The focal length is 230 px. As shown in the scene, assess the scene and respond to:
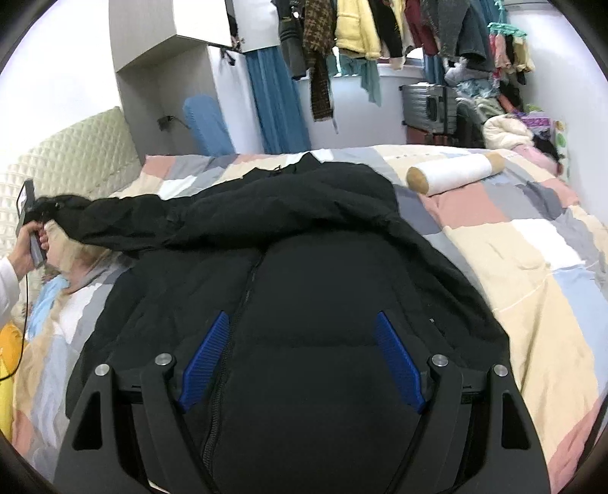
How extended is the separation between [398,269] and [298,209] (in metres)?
0.159

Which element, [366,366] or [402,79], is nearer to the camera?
[366,366]

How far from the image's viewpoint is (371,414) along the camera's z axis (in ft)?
0.455

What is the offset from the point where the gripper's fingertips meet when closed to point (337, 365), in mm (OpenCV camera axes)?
(29, 60, 47)

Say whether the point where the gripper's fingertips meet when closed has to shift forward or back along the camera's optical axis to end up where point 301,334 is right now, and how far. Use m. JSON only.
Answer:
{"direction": "forward", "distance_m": 0.076}

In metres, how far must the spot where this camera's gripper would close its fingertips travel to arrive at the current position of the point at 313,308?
0.105

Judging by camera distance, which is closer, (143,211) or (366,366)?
(366,366)

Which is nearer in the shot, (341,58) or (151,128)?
(151,128)

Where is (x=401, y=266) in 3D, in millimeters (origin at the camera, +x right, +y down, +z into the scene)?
(126, 21, 277)

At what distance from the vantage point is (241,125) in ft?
5.055

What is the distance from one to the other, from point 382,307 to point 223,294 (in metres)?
0.185

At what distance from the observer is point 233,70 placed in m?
1.291

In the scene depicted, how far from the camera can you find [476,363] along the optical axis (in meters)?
0.151

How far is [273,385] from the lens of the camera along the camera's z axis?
167 mm

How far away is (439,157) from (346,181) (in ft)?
1.728

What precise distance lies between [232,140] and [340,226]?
1.378 meters

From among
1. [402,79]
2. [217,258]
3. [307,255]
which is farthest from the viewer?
[402,79]

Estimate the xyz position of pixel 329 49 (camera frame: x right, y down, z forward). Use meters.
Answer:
(0.136, -0.974, 0.822)

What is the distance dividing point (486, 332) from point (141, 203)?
685mm

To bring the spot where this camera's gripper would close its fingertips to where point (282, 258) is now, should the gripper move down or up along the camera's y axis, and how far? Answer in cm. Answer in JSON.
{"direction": "up", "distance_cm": 2.6}

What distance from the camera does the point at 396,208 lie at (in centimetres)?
37.4

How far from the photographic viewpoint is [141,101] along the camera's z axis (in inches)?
38.13

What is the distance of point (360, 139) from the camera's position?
2103 mm

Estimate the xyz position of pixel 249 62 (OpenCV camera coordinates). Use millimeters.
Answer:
(-463, -1657, 1542)

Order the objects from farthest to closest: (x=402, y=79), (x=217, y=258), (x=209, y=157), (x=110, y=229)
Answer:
(x=402, y=79) → (x=209, y=157) → (x=110, y=229) → (x=217, y=258)

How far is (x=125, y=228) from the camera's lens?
441 millimetres

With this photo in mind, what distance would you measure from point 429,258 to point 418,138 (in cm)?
195.4
